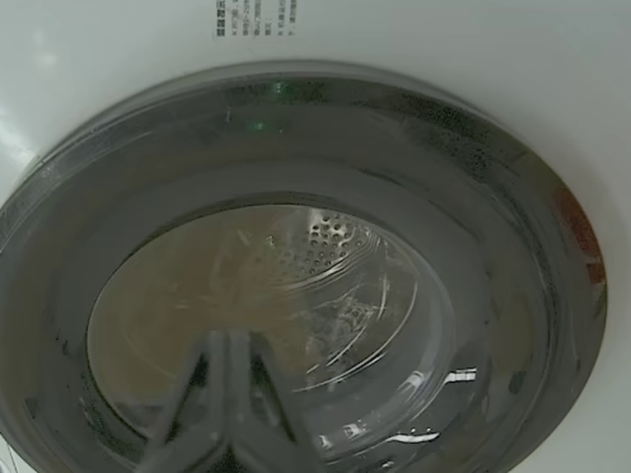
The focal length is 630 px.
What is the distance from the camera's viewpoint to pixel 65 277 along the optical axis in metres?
0.426

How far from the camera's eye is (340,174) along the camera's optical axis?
405 mm

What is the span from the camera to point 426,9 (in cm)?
38.9

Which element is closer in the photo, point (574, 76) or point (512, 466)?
point (574, 76)

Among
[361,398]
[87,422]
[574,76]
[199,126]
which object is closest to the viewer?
[199,126]

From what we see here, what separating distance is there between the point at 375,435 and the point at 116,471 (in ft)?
0.822

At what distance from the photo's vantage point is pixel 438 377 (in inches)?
22.22

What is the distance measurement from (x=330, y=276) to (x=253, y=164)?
0.611ft

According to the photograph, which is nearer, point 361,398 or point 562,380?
point 562,380

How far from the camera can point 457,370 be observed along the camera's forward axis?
0.551 m

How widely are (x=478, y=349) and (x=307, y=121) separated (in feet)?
0.843

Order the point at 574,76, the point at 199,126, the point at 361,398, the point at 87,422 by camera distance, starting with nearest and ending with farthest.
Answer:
the point at 199,126 → the point at 574,76 → the point at 87,422 → the point at 361,398

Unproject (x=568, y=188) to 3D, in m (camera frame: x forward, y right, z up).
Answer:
(0.424, 0.153, 0.028)

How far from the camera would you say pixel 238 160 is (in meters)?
0.386

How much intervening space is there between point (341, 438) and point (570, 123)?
0.348 meters

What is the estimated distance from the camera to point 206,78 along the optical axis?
0.380 m

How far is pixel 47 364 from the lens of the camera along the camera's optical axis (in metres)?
0.467

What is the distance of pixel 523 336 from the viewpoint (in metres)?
0.499

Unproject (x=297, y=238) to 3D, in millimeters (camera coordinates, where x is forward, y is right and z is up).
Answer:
(517, -17, -2)

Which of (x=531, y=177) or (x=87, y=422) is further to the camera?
(x=87, y=422)

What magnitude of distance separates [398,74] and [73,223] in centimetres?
22.1

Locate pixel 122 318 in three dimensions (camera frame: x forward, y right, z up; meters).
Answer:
(0.502, -0.159, -0.066)

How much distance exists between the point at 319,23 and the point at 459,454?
1.303 feet
